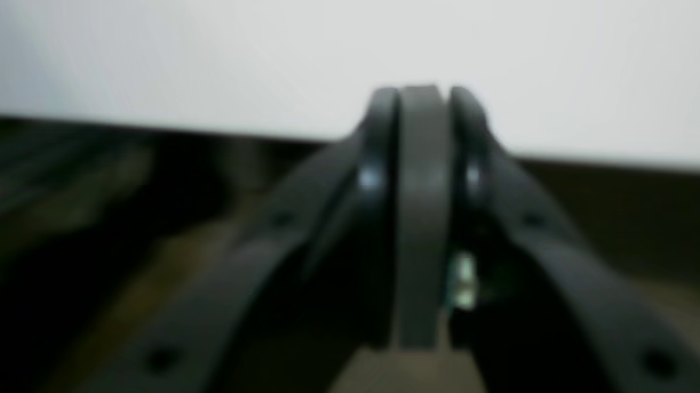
> the depth at pixel 126,62 in centimeters? Round it. Tell me briefly.
Roughly 21 centimeters from the viewpoint.
> Out of pixel 365,194 and pixel 41,98, which one is the farther away? Tell me briefly.
The more distant is pixel 41,98.
> Can you tell how far pixel 284,86 is from the camera in centimeters? Round it. Tell me briefly.
The depth is 19 centimeters.
> Which has the lower depth value, pixel 602,296 or pixel 211,8? Tell me briefly.
I'd say pixel 602,296.
> How far does the camera sit from pixel 196,341 in centimeters? Round it. Tell me briefly.
7 centimeters or so.
> Between pixel 196,341 and pixel 126,62, how far is it in centimeters? Round it. Tell me briefly.
About 16 centimeters, straight-line.
